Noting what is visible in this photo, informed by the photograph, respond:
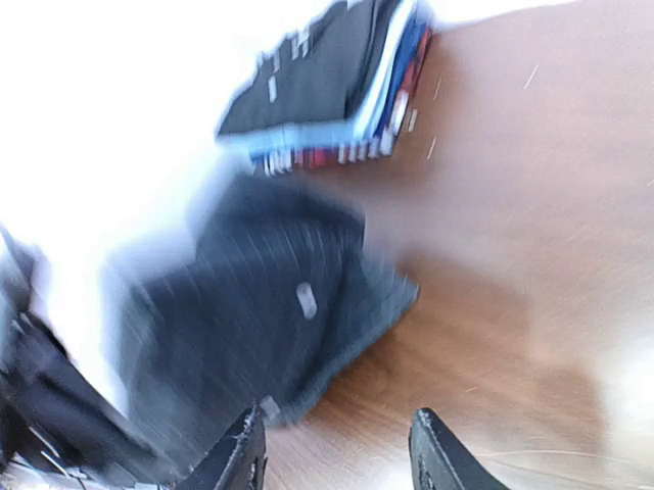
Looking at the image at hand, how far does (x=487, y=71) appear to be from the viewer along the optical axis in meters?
0.319

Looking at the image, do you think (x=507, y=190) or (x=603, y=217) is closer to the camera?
(x=603, y=217)

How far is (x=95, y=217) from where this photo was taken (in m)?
0.528

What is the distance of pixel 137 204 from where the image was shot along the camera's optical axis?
57.7cm

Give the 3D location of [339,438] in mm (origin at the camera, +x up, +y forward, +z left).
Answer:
(-175, 276, -7)

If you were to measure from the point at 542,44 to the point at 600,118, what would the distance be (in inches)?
5.00

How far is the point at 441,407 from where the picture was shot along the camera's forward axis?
0.226m

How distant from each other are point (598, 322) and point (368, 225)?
0.797 ft

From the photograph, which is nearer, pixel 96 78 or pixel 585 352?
pixel 585 352

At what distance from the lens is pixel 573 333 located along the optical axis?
180mm

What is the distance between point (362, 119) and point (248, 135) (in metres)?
0.172

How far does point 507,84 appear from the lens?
0.965ft

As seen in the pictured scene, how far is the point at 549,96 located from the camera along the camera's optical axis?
25.3 centimetres

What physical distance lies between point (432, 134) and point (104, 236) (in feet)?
1.865

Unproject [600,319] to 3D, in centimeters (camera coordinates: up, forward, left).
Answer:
(-4.8, 16.9, -16.9)

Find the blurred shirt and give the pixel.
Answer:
(255, 306)

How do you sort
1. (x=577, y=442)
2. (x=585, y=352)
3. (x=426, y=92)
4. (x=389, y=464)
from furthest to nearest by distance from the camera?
(x=426, y=92)
(x=389, y=464)
(x=585, y=352)
(x=577, y=442)

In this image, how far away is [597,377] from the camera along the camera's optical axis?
0.157 metres
